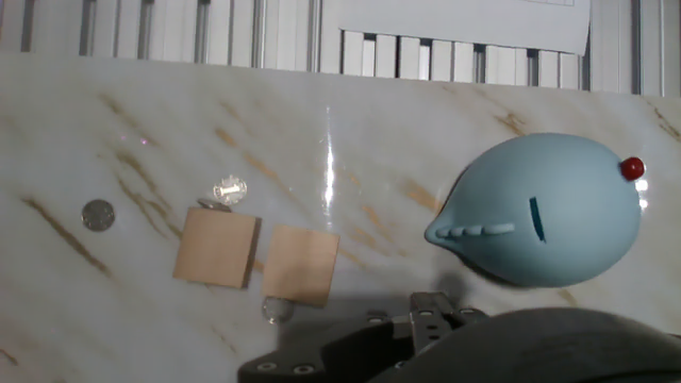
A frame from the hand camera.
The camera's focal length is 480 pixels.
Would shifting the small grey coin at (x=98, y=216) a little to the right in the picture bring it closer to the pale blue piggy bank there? yes
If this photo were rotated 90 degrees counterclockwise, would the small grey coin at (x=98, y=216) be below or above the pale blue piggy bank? below
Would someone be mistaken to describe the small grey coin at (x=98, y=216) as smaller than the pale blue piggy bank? no
